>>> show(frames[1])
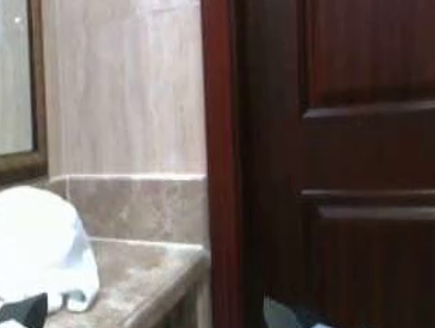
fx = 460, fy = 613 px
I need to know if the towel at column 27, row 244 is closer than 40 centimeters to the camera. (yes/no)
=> no
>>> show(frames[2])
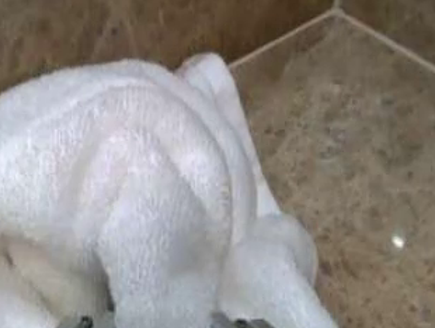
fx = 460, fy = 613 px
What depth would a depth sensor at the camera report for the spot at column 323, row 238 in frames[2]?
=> about 28.4 centimeters
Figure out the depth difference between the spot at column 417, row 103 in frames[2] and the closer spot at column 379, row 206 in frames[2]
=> about 7.2 centimeters
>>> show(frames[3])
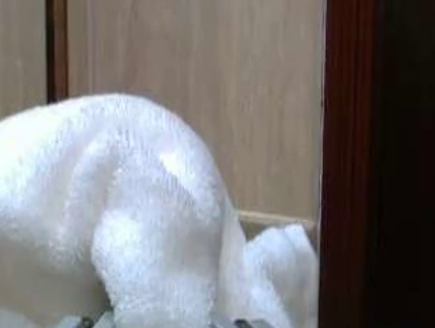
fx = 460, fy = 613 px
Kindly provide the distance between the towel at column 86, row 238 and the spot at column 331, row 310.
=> about 53.8 centimeters
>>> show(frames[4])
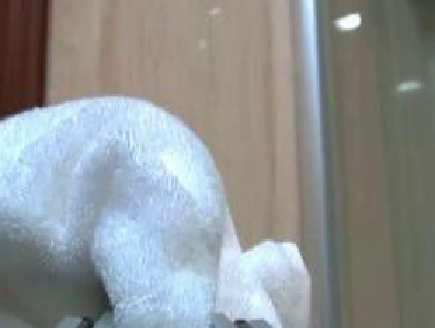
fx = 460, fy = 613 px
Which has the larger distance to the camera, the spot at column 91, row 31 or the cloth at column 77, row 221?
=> the spot at column 91, row 31
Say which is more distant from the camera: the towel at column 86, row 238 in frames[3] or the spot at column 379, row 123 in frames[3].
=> the spot at column 379, row 123 in frames[3]
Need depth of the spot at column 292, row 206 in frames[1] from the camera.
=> about 108.4 centimeters
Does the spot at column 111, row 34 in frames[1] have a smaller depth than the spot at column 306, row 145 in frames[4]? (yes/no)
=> no
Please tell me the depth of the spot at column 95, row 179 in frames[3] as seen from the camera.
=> about 19.9 centimeters
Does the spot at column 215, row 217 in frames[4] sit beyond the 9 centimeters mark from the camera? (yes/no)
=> yes
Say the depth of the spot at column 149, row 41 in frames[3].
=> about 73.8 centimeters
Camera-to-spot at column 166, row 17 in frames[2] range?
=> about 30.5 centimeters
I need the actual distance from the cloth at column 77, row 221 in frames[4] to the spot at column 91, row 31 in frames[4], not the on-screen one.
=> about 31.6 centimeters
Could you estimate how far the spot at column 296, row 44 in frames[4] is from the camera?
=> about 82.4 centimeters
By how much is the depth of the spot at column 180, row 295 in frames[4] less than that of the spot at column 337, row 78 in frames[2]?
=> 20.9 centimeters
